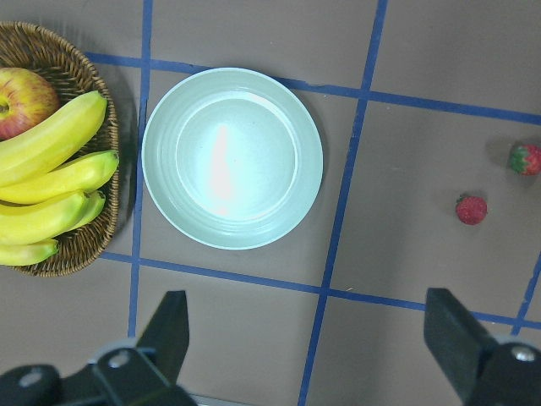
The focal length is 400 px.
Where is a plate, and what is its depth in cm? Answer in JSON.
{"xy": [233, 154], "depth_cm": 44.3}
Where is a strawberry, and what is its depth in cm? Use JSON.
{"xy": [470, 209], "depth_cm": 42.2}
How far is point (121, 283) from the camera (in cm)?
50.6
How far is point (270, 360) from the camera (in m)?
0.522
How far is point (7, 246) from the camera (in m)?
0.422
